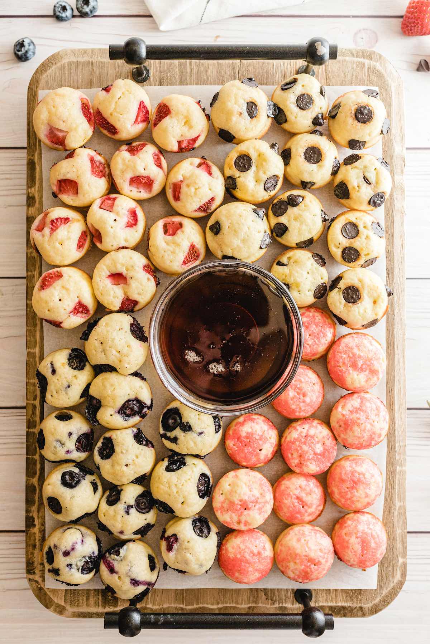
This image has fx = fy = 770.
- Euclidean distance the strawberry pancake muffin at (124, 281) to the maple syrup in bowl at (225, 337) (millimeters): 95
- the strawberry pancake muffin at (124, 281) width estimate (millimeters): 47
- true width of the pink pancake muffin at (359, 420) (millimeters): 45
